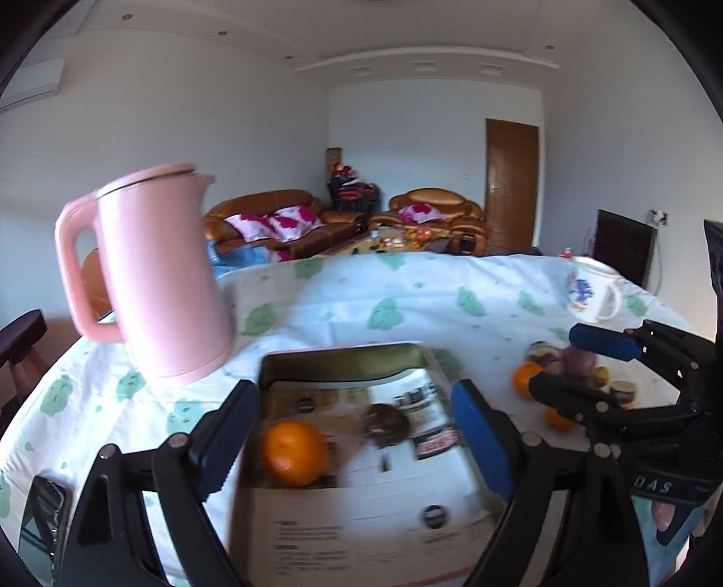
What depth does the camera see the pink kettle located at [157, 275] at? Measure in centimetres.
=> 21.7 centimetres
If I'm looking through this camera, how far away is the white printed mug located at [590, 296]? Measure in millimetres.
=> 338 millimetres
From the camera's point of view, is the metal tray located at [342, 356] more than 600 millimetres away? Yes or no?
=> no
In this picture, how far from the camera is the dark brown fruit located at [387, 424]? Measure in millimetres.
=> 194 millimetres
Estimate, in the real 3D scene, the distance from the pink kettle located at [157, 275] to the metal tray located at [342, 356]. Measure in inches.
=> 7.8 inches
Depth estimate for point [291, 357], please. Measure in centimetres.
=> 24.5 centimetres
